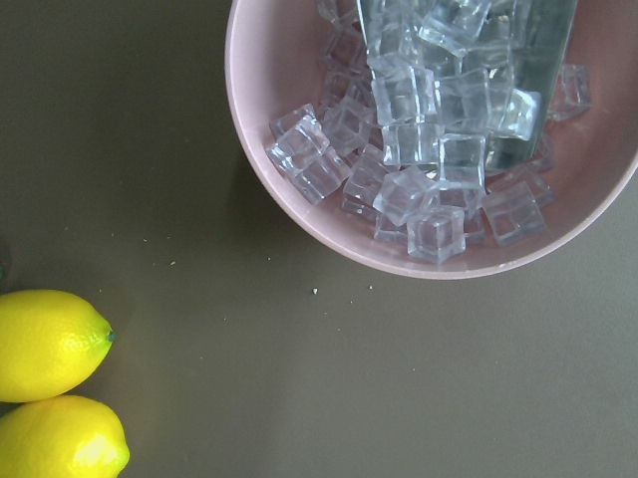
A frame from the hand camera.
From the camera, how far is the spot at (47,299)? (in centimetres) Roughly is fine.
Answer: That's 28 cm.
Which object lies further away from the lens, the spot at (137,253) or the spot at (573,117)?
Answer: It's the spot at (137,253).
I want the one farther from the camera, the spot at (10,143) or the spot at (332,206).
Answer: The spot at (10,143) lies farther out.
